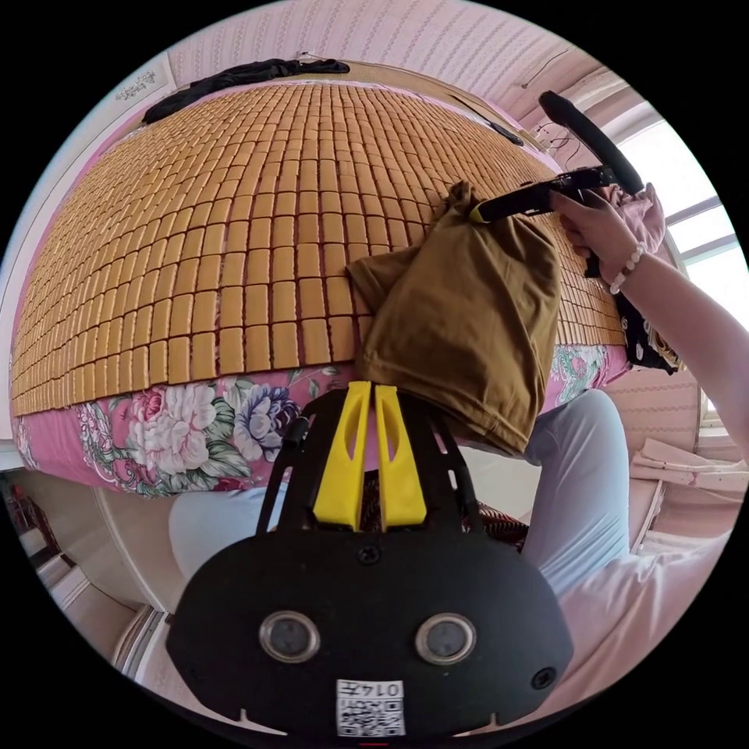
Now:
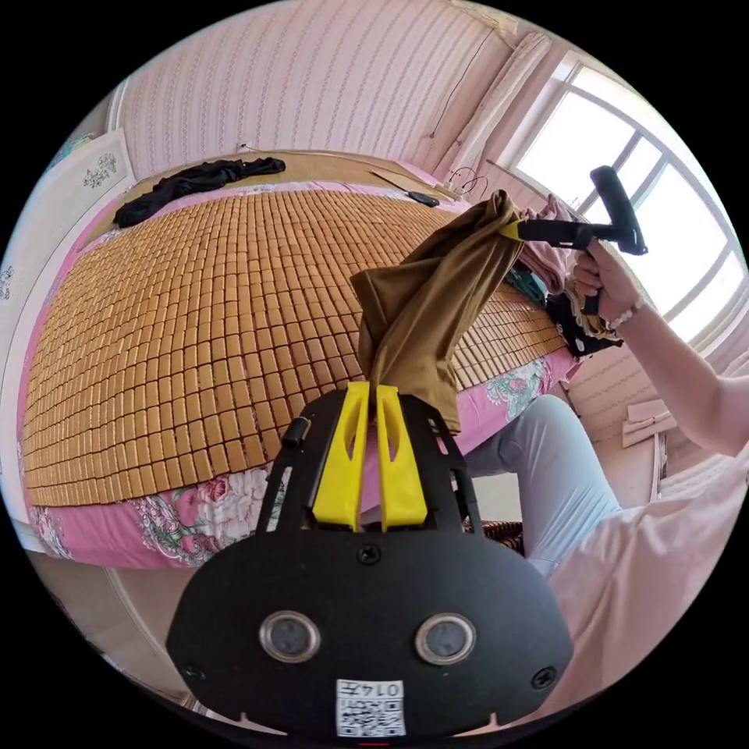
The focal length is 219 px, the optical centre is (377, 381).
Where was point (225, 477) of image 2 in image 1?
[163, 390]
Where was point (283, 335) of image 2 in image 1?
[293, 204]
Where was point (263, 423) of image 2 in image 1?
[227, 316]
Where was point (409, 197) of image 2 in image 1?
[490, 126]
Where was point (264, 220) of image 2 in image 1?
[311, 102]
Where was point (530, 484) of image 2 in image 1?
[559, 487]
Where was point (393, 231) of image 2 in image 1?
[469, 143]
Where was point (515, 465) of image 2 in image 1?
[543, 459]
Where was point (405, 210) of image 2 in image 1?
[485, 133]
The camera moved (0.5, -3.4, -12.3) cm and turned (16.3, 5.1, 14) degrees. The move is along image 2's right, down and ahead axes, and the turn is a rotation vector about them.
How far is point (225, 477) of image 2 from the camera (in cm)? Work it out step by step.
In image 1: (163, 390)
Lens distortion: too large to triangulate
Estimated depth: about 23.6 cm
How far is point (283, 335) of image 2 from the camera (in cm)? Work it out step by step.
In image 1: (293, 204)
Lens distortion: too large to triangulate
Estimated depth: about 34.7 cm
